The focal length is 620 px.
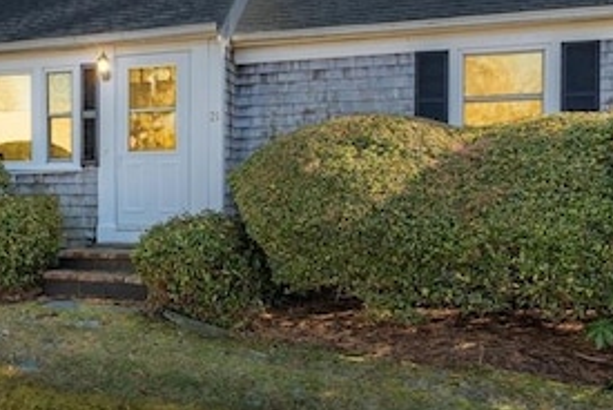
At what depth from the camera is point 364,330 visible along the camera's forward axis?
18.1 feet

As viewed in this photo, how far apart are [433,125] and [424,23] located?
7.13 feet

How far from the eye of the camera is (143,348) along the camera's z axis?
4.70m

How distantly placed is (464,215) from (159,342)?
253 cm

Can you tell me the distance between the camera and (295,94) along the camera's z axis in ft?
26.9

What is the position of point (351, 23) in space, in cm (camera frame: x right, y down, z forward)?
(50, -227, 787)

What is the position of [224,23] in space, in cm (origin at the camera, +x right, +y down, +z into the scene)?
(-103, -225, 748)

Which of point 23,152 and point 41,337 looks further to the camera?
point 23,152

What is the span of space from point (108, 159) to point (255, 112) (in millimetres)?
2046

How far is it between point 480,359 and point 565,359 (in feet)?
1.82

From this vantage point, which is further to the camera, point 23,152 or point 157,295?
point 23,152

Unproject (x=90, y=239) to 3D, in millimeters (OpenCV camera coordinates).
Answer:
(-2893, 469, 7989)

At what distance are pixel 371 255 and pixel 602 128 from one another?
1923mm

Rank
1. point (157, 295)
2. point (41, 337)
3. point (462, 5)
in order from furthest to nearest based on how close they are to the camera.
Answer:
point (462, 5), point (157, 295), point (41, 337)

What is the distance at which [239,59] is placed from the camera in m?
8.18

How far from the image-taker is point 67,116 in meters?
8.06

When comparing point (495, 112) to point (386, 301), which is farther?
point (495, 112)

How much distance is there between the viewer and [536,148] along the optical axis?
5.32m

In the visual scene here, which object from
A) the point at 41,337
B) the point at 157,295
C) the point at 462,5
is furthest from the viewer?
the point at 462,5

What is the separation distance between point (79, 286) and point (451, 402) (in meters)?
4.09

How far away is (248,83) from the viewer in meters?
8.23

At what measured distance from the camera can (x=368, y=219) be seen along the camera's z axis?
206 inches

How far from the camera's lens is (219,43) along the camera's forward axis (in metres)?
7.53
